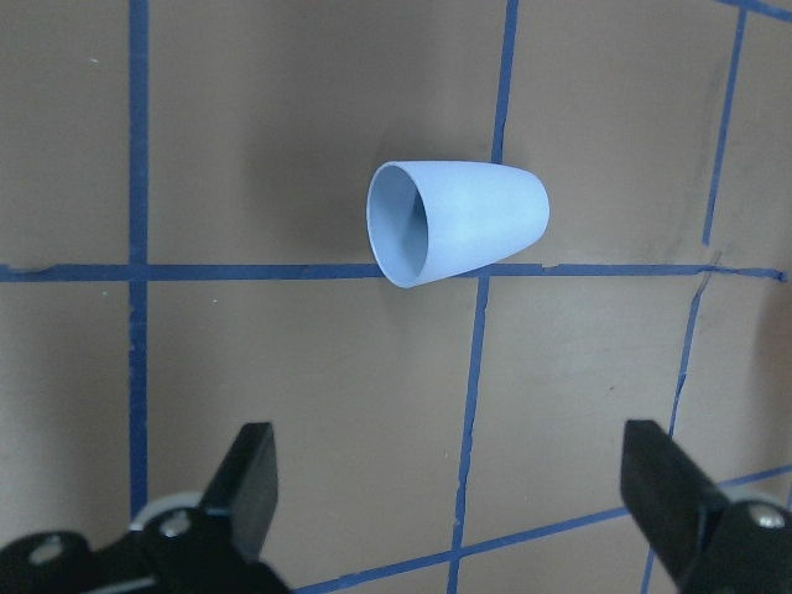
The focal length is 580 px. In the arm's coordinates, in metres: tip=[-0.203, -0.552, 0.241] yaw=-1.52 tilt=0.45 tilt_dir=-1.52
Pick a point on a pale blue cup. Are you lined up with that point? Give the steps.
Pale blue cup: at (443, 219)
Spot straight below the gripper: (267, 285)
Error right in the image ≈ 0.093 m
Error up in the image ≈ 0.043 m
Image right, in the arm's axes = (cos(yaw), sin(yaw)) = (cos(-1.52), sin(-1.52)) = (0.051, -0.999)
Image up, in the arm's axes = (-sin(yaw), cos(yaw)) = (0.999, 0.051)
Move = error right × image right + error up × image up = 0.093 × (0.051, -0.999) + 0.043 × (0.999, 0.051) = (0.048, -0.091) m
New position = tip + move = (-0.203, -0.552) + (0.048, -0.091) = (-0.155, -0.643) m
Length of the move = √(0.048² + (-0.091)²) = 0.103 m
Lined up (within 0.02 m)? 0.103 ≥ 0.02, so no
